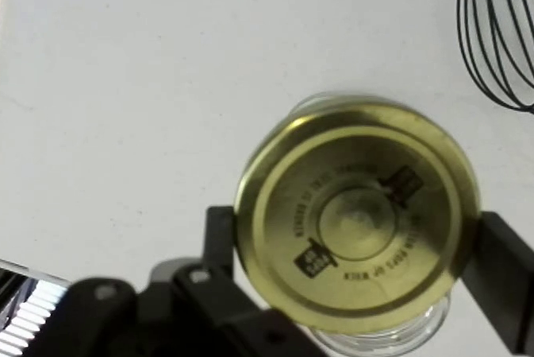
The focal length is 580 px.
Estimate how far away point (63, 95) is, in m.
0.387
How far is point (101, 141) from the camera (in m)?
0.398
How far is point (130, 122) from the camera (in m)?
0.392
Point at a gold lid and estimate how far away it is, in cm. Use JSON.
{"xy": [357, 197], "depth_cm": 15.3}
